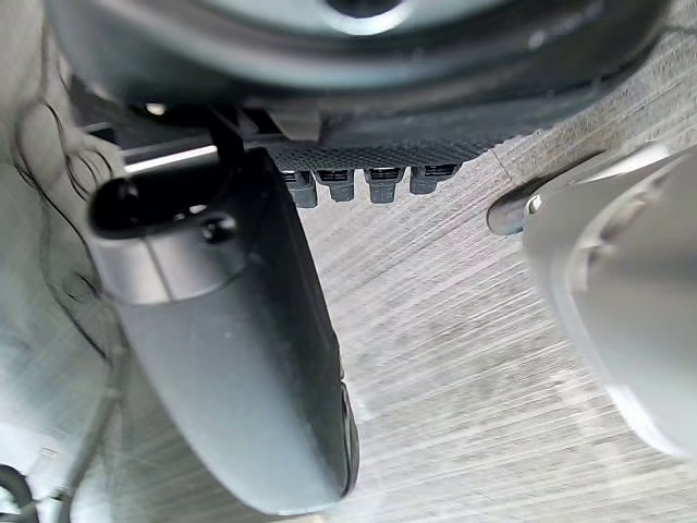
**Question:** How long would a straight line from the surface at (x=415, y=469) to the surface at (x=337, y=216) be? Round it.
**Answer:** Roughly 63 cm

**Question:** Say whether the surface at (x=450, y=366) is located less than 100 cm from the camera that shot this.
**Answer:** Yes

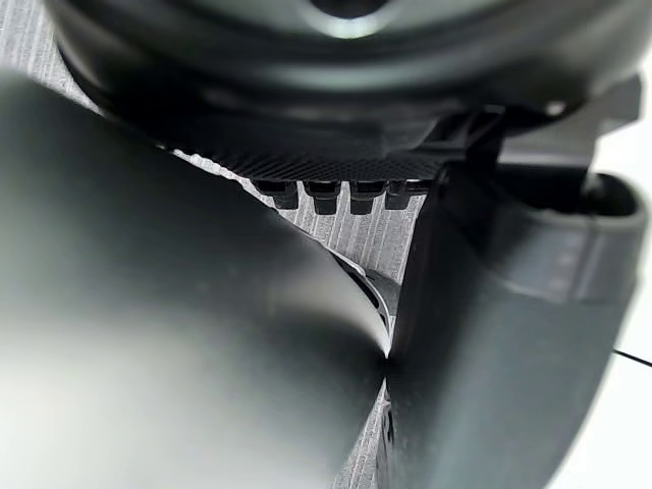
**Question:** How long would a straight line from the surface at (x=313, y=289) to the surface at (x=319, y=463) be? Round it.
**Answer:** Roughly 4 cm

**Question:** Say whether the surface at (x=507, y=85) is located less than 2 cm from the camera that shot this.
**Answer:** No

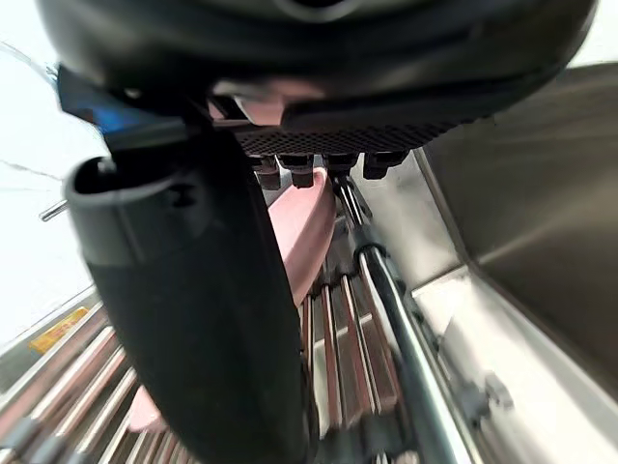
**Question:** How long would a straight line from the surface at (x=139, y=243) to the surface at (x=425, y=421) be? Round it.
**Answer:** Roughly 9 cm

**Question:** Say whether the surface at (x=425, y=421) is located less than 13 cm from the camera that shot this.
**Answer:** Yes

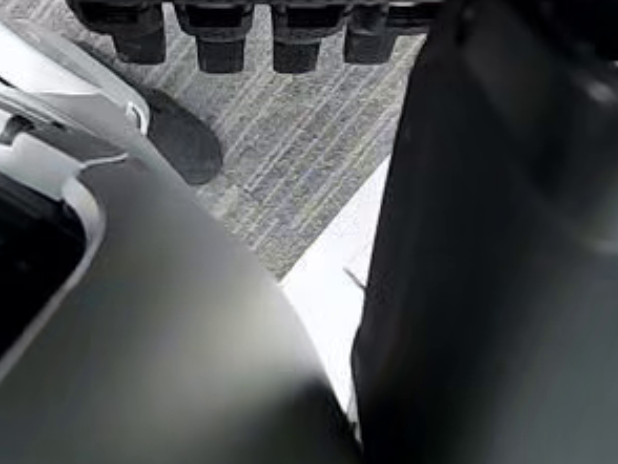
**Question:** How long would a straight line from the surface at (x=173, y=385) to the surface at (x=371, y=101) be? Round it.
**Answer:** Roughly 59 cm

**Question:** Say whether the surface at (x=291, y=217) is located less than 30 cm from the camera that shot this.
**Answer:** No

